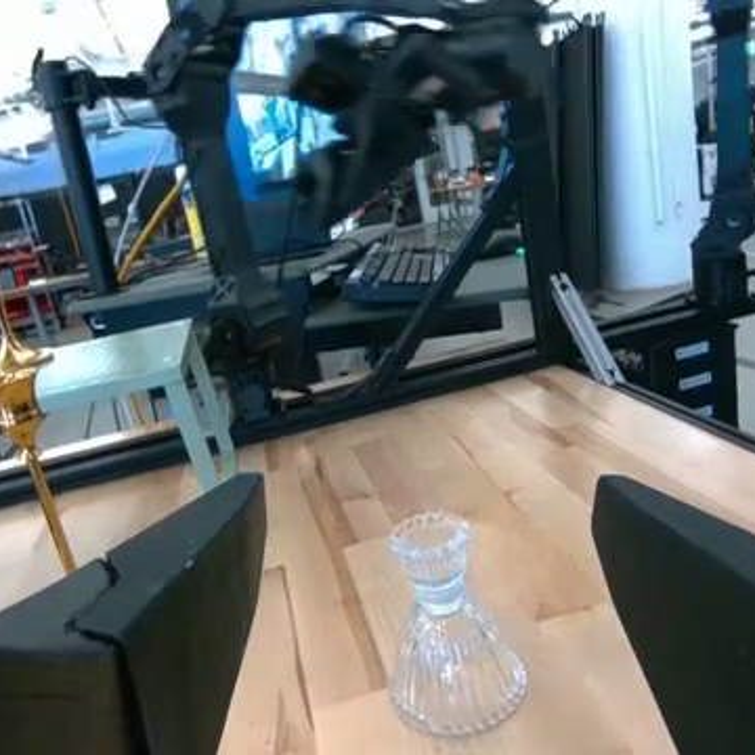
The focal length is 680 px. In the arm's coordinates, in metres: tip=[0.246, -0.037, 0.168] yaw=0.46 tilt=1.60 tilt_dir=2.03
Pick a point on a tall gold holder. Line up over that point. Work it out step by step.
Tall gold holder: pixel (3, 389)
Going straight down, the gripper lands: below the picture
Gap right in the picture ≈ -0.196 m
Gap up in the picture ≈ 0.212 m
Picture right, in the arm's axes = (cos(yaw), sin(yaw)) = (cos(0.46), sin(0.46)) = (0.896, 0.444)
Picture up, in the arm's axes = (-sin(yaw), cos(yaw)) = (-0.444, 0.896)
Move = gap right × picture right + gap up × picture up = -0.196 × (0.896, 0.444) + 0.212 × (-0.444, 0.896) = (-0.270, 0.103) m
New position = tip + move = (0.246, -0.037) + (-0.270, 0.103) = (-0.024, 0.066) m
Distance to move = √((-0.270)² + 0.103²) = 0.289 m
Lined up already (within 0.02 m)? 0.289 ≥ 0.02, so no
